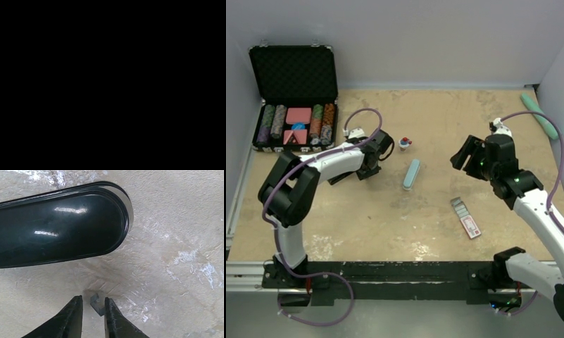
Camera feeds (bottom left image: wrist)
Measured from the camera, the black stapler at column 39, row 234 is 8.7 centimeters away.
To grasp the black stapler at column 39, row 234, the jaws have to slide left.
